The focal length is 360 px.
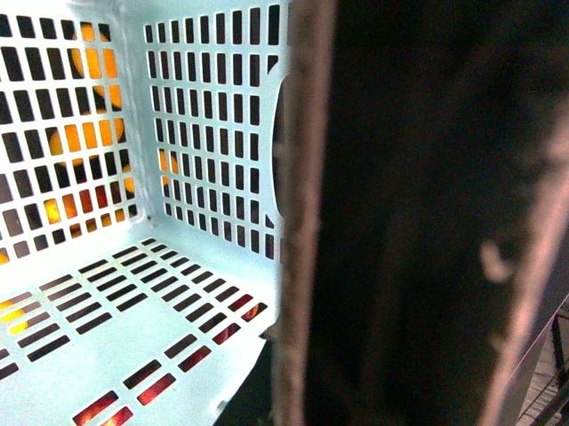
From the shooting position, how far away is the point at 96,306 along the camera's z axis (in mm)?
259

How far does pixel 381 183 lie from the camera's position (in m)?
0.10

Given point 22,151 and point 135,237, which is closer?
point 22,151

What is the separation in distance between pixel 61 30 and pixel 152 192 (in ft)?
0.46

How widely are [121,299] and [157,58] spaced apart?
7.39 inches

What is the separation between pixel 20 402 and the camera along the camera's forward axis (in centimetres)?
19.5

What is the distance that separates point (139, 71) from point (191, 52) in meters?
0.06

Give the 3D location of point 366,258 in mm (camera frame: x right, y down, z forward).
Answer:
(23, 11, 100)

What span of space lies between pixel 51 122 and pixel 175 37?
0.358 feet

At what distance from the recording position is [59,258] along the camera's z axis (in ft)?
0.93

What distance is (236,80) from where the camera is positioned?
25.1 cm

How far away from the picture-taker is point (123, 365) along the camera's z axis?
21.9 centimetres

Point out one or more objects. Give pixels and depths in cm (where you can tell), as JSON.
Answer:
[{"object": "brownish handle", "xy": [298, 223]}, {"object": "slotted basket floor", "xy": [134, 337], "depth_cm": 23.8}]

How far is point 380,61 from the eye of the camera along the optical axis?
9.2 cm

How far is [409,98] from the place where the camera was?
0.09 m

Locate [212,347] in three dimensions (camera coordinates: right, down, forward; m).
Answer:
(-0.047, 0.086, 0.234)

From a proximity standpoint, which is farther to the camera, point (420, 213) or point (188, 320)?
point (188, 320)

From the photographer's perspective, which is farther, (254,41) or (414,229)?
(254,41)
